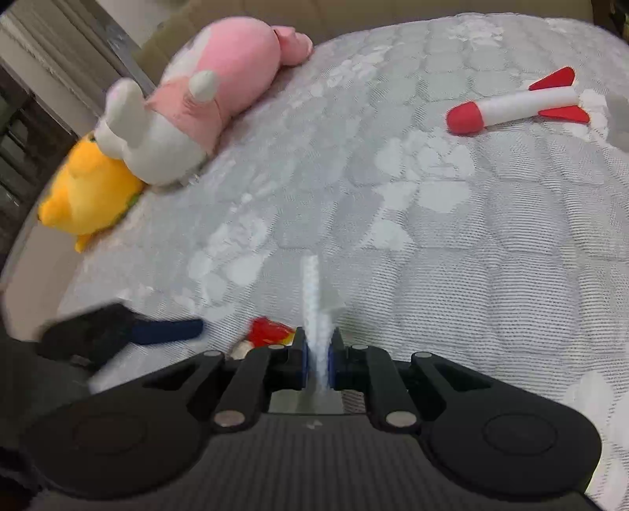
In this picture, how far from the camera is the white cloth @ 314,299 (millimeters)?
130
For this image, determine the depth of point 297,193. I need it in millimeters.
322
Which object lies further away from the lens, the mattress @ 432,244 or point 447,355?
mattress @ 432,244
How long would a straight line from point 289,286 to point 297,193 be (millimeters)?
115
Give me the depth of point 86,154. I need it in millimeters.
444
Report the depth value at point 289,286. I need it in millimeters.
264
